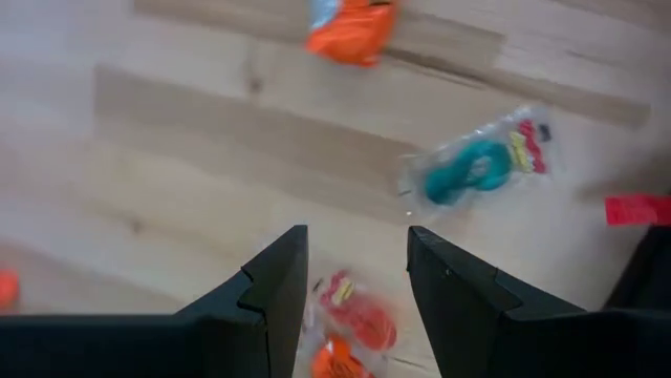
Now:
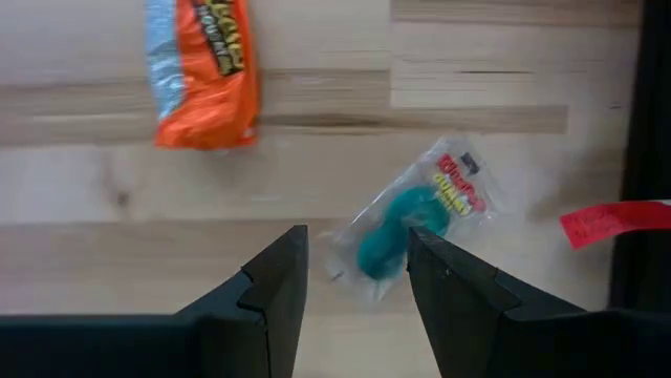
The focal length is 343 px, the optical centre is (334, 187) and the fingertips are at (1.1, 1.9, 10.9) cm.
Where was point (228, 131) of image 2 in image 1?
[359, 53]
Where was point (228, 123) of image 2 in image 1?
[362, 46]
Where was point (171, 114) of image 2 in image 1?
[322, 27]
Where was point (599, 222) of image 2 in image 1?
[638, 209]
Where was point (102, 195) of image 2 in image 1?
[241, 79]
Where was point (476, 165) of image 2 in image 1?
[549, 135]
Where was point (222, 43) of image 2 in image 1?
out of view
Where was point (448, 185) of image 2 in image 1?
[521, 144]
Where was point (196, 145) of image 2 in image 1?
[334, 58]
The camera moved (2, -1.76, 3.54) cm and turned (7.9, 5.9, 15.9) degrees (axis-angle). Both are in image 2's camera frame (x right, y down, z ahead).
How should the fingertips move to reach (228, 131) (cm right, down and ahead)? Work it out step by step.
In image 1: (359, 53)
Lens distortion: small
Without the rotation = (359, 53) rotated by (-7.9, -5.9, -15.9) degrees = (294, 107)
Parallax in x = 294 - 228 = 66 px
Pixels from centre = 294 - 334 = -40 px
Depth = (focal length * move right - pixels from centre * move ahead) / parallax = (343 * 2 - (-40) * 3.54) / 66 = (686 - (-141.6)) / 66 = 827.6 / 66 = 12.5 cm
Right of the camera = (x - centre x) * depth / focal length = (228 - 334) * 12.5 / 343 = -3.9 cm
Down from the camera = (y - centre y) * depth / focal length = (131 - 187) * 12.5 / 343 = -2.0 cm
From the fingertips = (right, down, depth) - fingertips = (-3.9, -2.0, 12.5) - (1.1, 1.9, 10.9) = (-5.0, -3.9, 1.6) cm
Would closing now pinch that exact spot? no
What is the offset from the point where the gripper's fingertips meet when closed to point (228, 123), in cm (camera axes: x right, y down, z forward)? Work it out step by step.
In image 1: (362, 46)
Lens distortion: small
Without the rotation = (362, 46) rotated by (-7.9, -5.9, -15.9) degrees = (295, 100)
Parallax in x = 295 - 228 = 67 px
Pixels from centre = 295 - 334 = -39 px
Depth = (focal length * move right - pixels from centre * move ahead) / parallax = (343 * 2 - (-39) * 3.54) / 67 = (686 - (-138.06)) / 67 = 824.06 / 67 = 12.3 cm
Right of the camera = (x - centre x) * depth / focal length = (228 - 334) * 12.3 / 343 = -3.8 cm
Down from the camera = (y - centre y) * depth / focal length = (123 - 187) * 12.3 / 343 = -2.3 cm
From the fingertips = (right, down, depth) - fingertips = (-3.8, -2.3, 12.3) - (1.1, 1.9, 10.9) = (-4.9, -4.2, 1.4) cm
Would closing now pinch that exact spot? no
